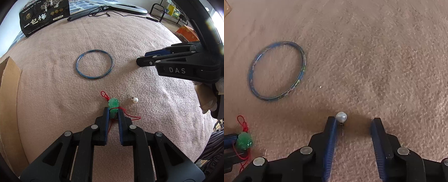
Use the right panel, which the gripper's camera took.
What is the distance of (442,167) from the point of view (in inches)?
2.41

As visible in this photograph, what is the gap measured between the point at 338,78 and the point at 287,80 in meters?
0.051

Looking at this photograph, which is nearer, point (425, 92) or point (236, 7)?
point (425, 92)

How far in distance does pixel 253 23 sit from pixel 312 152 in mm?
206

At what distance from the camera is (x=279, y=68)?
0.522 ft

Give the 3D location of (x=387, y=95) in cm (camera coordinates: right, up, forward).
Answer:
(4.5, -0.4, 13.2)

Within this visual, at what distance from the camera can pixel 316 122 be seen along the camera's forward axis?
0.134m

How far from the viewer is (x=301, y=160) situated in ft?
0.249

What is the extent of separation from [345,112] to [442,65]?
0.353 feet

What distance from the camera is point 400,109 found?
0.412 ft

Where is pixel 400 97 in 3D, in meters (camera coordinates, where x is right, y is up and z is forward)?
(0.056, -0.006, 0.129)

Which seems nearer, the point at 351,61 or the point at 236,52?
the point at 351,61

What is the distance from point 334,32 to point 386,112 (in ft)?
0.330

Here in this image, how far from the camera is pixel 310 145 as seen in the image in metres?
0.091

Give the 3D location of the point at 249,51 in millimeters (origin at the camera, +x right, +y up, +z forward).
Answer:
(-113, 48, 176)

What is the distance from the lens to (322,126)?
0.132 m

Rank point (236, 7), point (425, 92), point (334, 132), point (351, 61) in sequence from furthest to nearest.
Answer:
point (236, 7) > point (351, 61) > point (425, 92) > point (334, 132)

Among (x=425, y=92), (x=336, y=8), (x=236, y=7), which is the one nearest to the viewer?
(x=425, y=92)

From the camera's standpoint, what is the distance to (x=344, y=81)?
14.3 cm

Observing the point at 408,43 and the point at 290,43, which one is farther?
the point at 290,43

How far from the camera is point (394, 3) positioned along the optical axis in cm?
16.8

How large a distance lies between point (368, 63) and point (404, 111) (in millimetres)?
55
